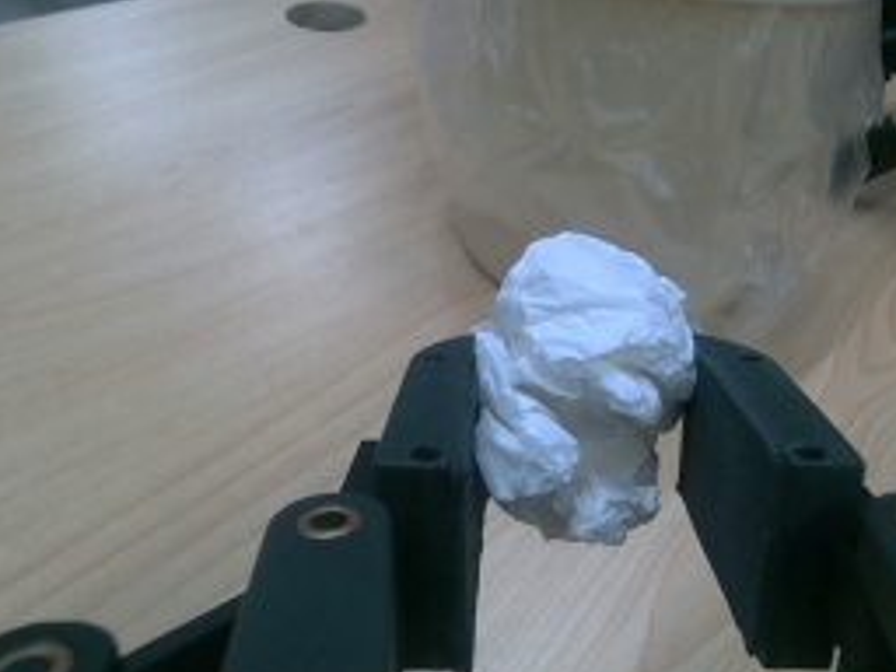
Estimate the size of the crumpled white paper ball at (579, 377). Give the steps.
Real span ≈ 4.0 cm
Endpoints: (536, 525), (618, 247)
Span in the image = √((618 − 536)² + (525 − 247)²) = 290 px
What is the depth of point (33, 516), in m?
0.206
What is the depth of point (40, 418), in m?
0.231
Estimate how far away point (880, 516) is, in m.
0.069
